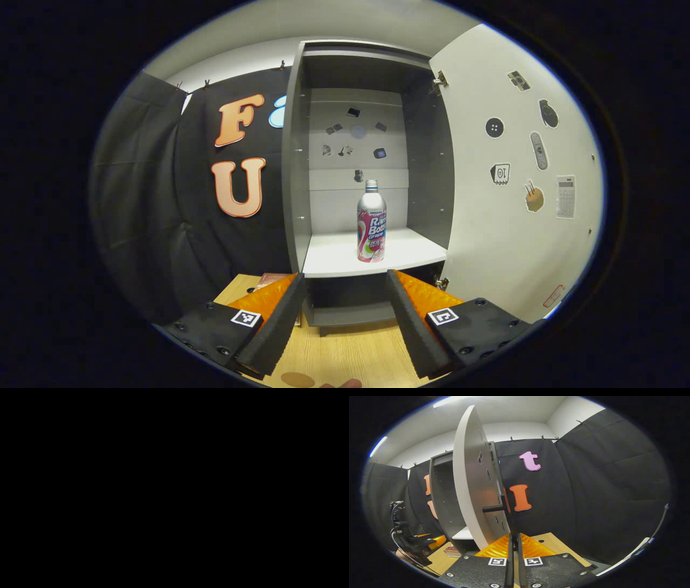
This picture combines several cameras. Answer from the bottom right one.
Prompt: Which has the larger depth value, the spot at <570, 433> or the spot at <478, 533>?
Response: The spot at <570, 433>.

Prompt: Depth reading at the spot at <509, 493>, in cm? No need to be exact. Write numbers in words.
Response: One hundred twelve centimetres.

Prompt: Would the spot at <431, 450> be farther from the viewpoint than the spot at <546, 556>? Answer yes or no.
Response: Yes.

